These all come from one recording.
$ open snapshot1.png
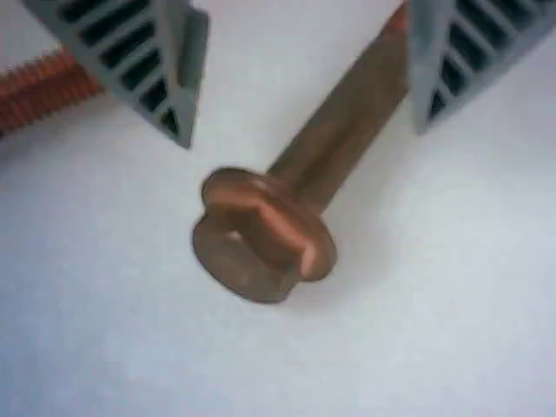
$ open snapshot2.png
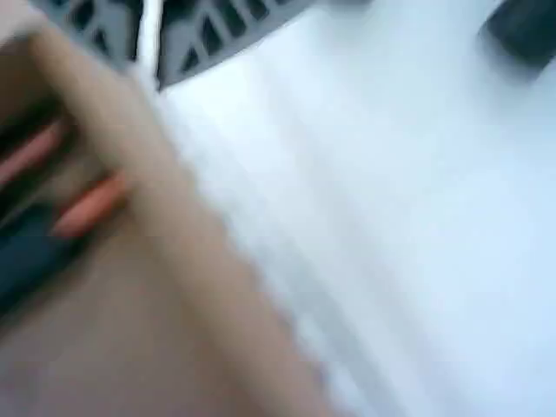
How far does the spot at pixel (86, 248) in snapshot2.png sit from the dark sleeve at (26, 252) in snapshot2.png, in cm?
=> Straight line: 2.8 centimetres.
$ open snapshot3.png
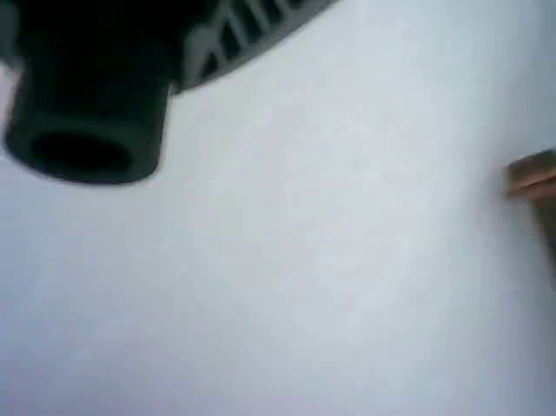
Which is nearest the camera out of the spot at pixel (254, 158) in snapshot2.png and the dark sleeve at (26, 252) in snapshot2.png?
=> Pretty sure it's the dark sleeve at (26, 252) in snapshot2.png.
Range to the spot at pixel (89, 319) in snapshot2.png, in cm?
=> 20.6 centimetres from the camera.
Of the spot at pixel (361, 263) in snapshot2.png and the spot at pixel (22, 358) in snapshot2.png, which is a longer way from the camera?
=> Probably the spot at pixel (361, 263) in snapshot2.png.
